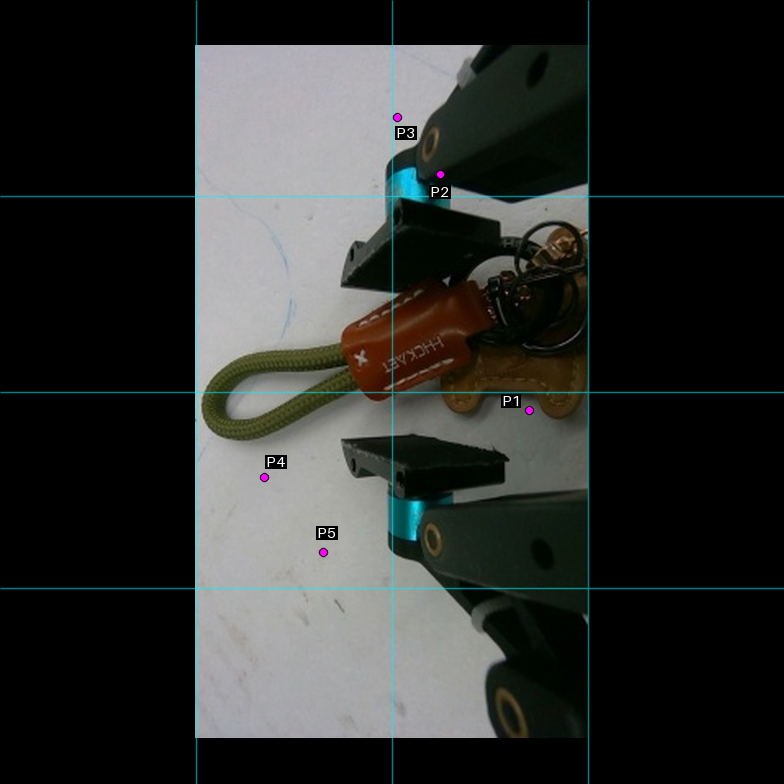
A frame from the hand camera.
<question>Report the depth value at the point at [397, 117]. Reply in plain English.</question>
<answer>About 11.1cm.</answer>
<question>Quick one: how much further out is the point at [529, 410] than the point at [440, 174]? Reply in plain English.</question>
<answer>The gap is 3.0cm.</answer>
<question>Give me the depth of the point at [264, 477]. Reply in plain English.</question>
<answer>Its depth is about 12.3cm.</answer>
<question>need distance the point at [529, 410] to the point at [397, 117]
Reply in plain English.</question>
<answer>Best guess: 9.9cm.</answer>
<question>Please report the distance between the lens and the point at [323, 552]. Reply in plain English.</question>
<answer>Close to 11.4cm.</answer>
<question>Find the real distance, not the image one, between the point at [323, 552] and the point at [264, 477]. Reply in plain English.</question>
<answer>They're about 3.3cm apart.</answer>
